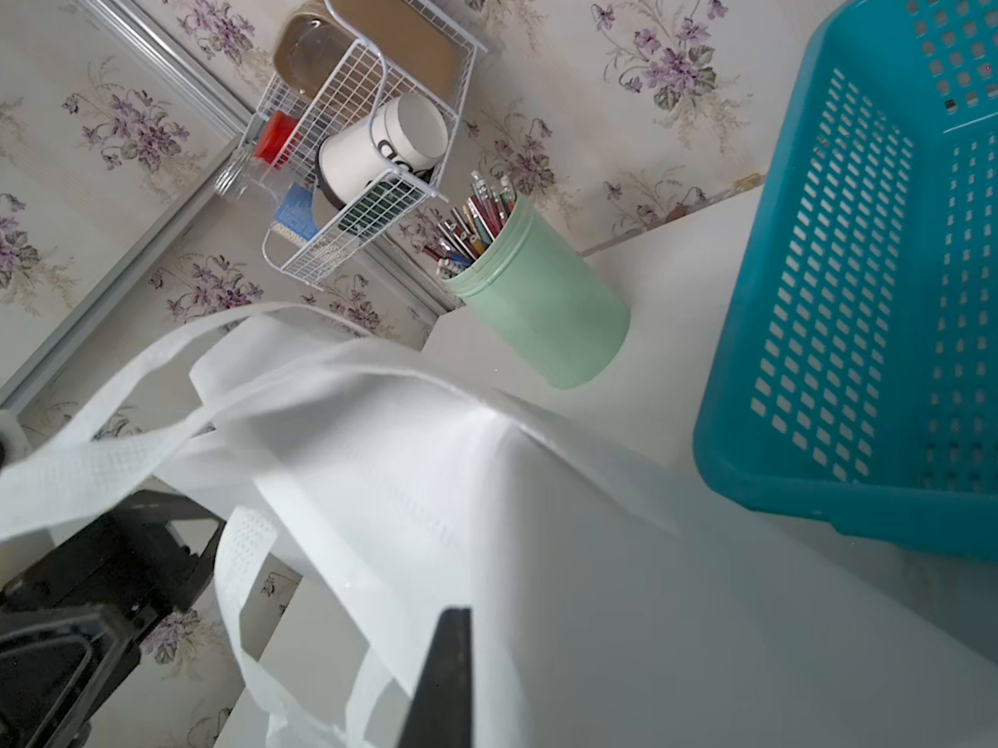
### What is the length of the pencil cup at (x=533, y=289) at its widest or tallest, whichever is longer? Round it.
15 cm

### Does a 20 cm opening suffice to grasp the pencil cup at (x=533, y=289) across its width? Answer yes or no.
yes

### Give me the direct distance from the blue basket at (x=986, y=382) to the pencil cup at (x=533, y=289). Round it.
29 cm

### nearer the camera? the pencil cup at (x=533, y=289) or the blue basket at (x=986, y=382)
the blue basket

